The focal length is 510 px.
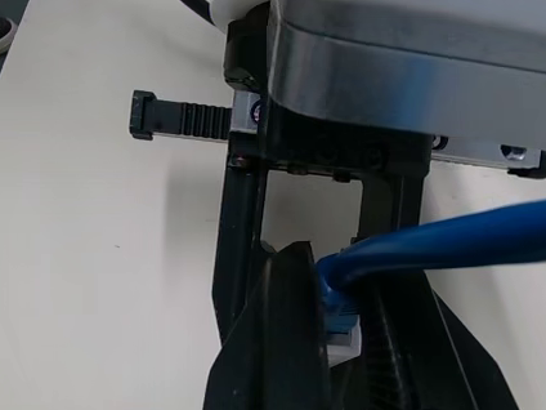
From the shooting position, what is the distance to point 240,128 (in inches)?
4.75

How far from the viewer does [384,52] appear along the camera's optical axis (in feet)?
0.212

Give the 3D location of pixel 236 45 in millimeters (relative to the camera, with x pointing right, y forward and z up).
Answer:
(-8, 113, 35)

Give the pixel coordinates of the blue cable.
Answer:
[519,224]

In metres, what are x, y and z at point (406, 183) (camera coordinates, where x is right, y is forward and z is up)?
(0.031, 0.118, 0.005)

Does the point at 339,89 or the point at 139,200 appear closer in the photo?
the point at 339,89

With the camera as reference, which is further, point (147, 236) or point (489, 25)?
point (147, 236)

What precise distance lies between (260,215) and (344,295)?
0.049m

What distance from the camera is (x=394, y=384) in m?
0.063

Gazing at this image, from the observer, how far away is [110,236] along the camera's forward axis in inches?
6.94

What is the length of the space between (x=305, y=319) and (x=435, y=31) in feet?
0.133

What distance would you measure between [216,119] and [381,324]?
87mm

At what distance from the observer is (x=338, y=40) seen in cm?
6.4

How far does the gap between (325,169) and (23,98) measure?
141mm

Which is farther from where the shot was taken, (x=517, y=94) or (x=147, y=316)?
(x=147, y=316)

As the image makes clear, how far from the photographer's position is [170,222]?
180mm

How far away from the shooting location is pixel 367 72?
0.067 meters

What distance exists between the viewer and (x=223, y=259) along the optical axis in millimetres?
122
